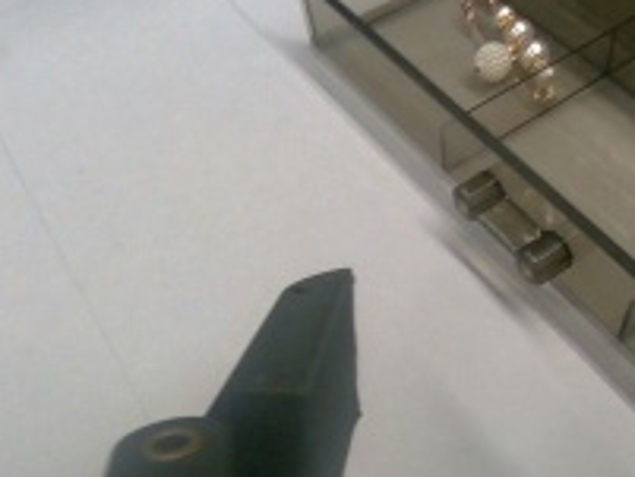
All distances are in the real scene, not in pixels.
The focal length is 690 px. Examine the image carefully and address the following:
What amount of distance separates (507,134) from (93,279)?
0.410 feet

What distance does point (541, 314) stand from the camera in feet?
0.544

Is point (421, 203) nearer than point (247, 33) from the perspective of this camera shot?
Yes

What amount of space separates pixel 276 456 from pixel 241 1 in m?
0.227

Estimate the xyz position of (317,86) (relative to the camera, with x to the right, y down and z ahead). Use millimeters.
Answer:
(1, -49, 232)

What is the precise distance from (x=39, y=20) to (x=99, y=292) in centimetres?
13.2

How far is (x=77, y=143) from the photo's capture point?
23.3cm

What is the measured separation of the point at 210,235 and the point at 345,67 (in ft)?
0.244

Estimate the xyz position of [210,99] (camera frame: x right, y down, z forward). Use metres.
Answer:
(-0.033, -0.045, 0.236)

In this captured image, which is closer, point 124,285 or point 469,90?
point 124,285

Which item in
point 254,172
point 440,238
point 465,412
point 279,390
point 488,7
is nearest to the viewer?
point 279,390

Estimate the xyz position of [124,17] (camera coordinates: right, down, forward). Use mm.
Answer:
(-68, -80, 273)

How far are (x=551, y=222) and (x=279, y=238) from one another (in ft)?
0.249

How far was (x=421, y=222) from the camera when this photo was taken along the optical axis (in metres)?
0.190

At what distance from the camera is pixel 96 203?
21.5 cm

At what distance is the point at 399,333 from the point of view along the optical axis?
17.0 cm

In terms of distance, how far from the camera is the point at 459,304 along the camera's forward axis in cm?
17.2

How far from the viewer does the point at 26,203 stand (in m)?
0.220

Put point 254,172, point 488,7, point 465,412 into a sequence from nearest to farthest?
point 465,412 → point 254,172 → point 488,7

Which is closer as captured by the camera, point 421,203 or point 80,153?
point 421,203

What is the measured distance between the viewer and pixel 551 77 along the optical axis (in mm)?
218

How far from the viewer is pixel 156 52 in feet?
0.841

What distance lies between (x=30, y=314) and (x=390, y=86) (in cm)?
11.7
